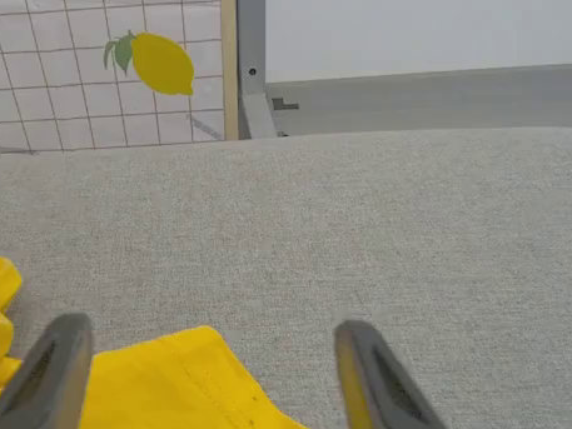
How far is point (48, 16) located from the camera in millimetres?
763

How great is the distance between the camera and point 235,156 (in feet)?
1.24

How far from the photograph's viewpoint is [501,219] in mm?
354

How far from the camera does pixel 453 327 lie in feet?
0.93

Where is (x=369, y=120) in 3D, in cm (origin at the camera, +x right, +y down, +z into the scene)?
(13.8, -15.5, 109.4)

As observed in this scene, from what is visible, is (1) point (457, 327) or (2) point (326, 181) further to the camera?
(2) point (326, 181)

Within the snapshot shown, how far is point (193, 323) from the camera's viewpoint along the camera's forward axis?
25.9 centimetres

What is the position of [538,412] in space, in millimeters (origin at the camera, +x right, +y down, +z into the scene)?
(99, 79, 253)

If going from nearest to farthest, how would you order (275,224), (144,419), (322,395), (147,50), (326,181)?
(144,419) < (322,395) < (275,224) < (326,181) < (147,50)

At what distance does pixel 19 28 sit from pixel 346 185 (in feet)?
1.95

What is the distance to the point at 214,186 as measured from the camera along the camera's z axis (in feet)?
1.15

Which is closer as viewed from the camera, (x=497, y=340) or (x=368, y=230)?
(x=497, y=340)

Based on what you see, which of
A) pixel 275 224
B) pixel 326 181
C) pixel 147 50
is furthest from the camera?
pixel 147 50

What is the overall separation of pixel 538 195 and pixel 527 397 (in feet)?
0.50

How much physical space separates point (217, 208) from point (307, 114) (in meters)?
0.76

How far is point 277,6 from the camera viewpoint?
97.6cm

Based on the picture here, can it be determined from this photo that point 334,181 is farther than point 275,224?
Yes

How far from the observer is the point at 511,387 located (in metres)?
0.26

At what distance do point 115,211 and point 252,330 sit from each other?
114 mm

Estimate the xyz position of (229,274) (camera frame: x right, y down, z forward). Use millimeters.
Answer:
(-26, 28, 287)

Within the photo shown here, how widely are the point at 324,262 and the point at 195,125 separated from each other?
61.7cm

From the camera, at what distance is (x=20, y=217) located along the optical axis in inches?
12.58

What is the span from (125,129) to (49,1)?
19.6 centimetres
